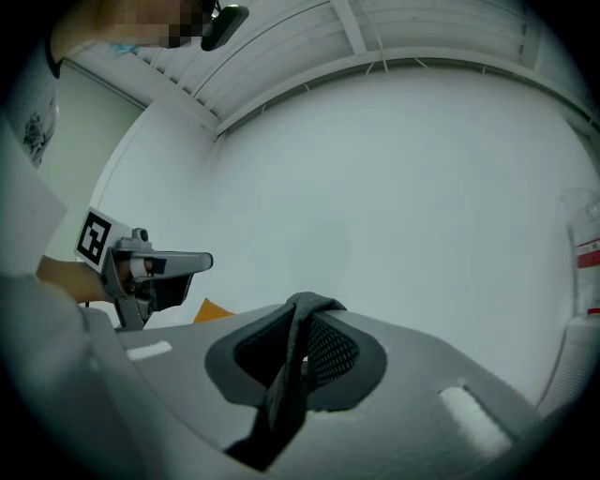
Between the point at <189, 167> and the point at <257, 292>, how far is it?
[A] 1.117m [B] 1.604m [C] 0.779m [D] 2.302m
B
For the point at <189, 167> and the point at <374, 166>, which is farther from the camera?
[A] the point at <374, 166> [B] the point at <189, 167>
B
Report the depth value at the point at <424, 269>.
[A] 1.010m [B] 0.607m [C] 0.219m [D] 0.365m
D
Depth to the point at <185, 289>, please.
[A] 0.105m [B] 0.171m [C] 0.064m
B
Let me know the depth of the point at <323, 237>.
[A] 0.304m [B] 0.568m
B
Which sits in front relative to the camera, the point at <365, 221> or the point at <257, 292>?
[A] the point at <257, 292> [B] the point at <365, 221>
B
